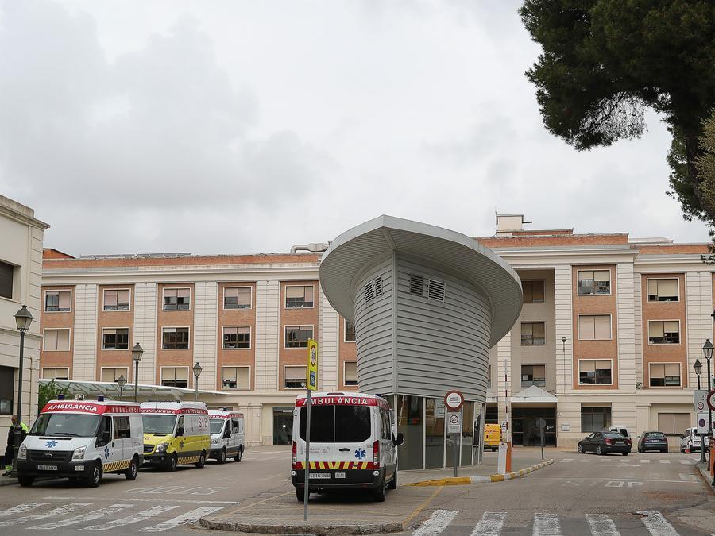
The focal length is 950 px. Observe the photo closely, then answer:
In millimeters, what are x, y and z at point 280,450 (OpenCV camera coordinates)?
(-4412, 10544, 55311)

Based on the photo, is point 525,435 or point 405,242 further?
point 525,435

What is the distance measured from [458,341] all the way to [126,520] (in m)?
16.3

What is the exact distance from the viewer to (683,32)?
714 inches

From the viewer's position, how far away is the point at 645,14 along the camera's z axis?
18.6 meters

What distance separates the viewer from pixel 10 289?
30.5 metres

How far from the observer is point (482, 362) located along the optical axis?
110 feet

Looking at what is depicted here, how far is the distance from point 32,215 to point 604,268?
4196cm

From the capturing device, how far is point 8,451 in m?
25.9

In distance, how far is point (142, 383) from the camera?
68.0m

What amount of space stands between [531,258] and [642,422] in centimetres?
1306

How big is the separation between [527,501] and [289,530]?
21.4 feet

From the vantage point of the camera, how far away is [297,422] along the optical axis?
19401 millimetres

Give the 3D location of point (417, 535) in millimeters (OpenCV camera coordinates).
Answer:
(900, 4016, 14287)

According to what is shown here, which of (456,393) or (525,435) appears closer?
(456,393)

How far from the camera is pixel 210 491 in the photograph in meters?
22.4

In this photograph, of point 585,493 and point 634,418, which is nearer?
point 585,493

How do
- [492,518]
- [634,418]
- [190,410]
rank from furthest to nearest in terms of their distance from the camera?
[634,418], [190,410], [492,518]

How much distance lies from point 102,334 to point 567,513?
56567 mm

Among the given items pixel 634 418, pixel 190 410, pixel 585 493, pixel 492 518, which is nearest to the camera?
pixel 492 518

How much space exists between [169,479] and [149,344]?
143 ft

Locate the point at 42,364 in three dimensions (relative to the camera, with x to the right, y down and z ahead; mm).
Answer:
(-22704, 6939, 69947)

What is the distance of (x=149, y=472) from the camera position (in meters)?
29.4
